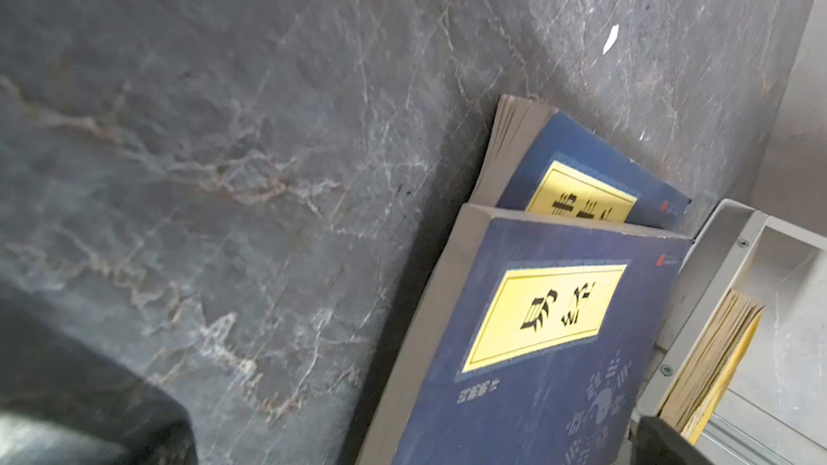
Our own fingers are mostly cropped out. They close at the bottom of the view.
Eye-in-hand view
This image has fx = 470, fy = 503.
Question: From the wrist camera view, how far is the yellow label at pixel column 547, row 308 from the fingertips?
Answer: approx. 74 mm

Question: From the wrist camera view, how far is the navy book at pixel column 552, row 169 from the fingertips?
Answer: approx. 79 mm

